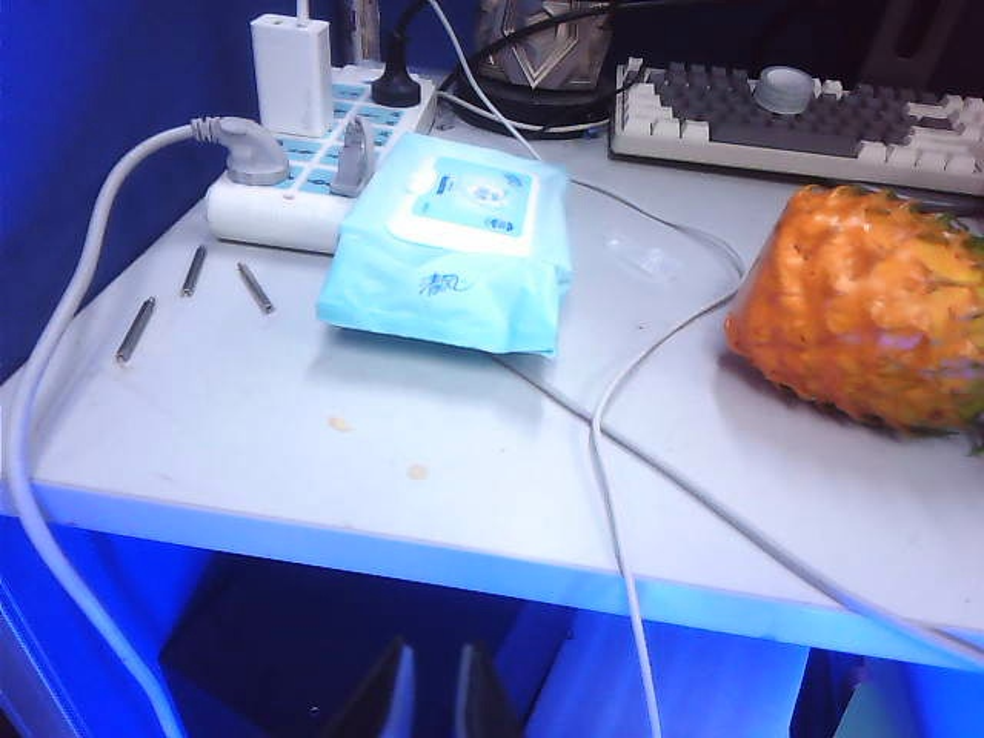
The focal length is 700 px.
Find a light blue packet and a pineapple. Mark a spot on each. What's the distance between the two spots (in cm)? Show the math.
Light blue packet: at (454, 248), depth: about 35.6 cm
Pineapple: at (869, 315), depth: about 30.4 cm
Gap across the image: about 18.8 cm
Depth gap = 35.6 - 30.4 = 5.2 cm
Straight-line distance = sqrt(gap across the image^2 + depth gap^2) = sqrt(18.8^2 + 5.2^2) = 19.5 cm
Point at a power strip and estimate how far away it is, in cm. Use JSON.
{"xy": [294, 185], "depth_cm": 43.5}
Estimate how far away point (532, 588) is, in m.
0.28
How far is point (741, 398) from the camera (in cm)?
36.8
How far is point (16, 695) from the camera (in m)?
0.41
